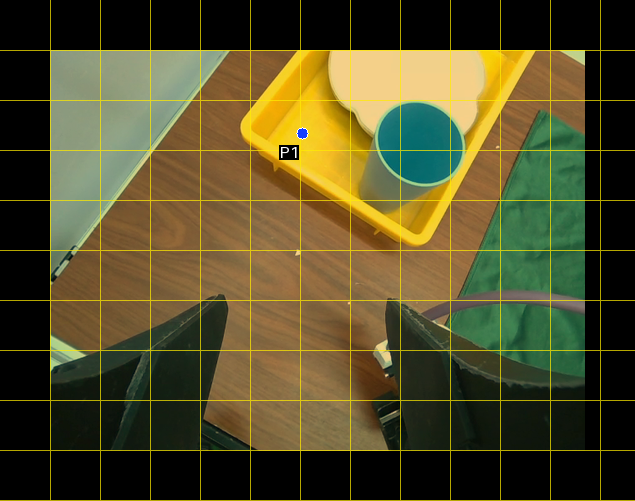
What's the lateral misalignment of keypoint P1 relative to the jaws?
Left by 1.7 centimeters.

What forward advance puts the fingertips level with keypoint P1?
~32.6 centimeters.

